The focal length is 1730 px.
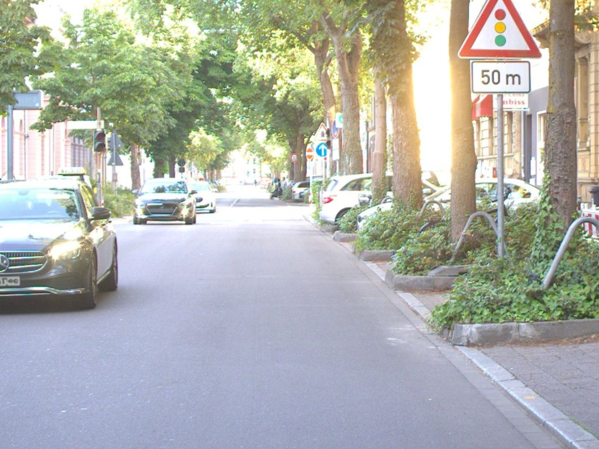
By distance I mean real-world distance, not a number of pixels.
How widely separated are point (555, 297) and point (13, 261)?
6374mm

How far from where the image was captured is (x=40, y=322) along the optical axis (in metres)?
18.0

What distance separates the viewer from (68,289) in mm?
18943

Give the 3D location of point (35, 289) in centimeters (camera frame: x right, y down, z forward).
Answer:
(-286, 70, 1887)

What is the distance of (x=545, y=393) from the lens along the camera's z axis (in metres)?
12.1

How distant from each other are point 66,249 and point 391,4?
13.3 metres

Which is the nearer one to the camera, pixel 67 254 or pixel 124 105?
pixel 67 254

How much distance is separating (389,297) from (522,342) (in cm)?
657

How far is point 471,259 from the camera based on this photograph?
23048mm

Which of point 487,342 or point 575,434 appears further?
point 487,342

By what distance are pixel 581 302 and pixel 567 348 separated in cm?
64

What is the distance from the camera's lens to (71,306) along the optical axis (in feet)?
65.5

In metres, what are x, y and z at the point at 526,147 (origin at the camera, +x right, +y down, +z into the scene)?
(7.57, -2.54, 57.41)

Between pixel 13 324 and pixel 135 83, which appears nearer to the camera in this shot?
pixel 13 324

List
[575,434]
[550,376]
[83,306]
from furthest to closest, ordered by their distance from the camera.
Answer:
[83,306]
[550,376]
[575,434]

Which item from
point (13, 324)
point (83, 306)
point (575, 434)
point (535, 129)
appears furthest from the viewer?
point (535, 129)

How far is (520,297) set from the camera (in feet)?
51.5

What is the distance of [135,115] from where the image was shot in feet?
220

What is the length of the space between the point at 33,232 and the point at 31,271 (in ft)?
1.60

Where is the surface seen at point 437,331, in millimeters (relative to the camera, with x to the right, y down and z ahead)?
(1343, 1042, 16808)

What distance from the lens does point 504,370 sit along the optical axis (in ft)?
44.1

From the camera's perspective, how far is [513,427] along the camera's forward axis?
34.6ft

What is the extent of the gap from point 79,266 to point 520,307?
569 cm
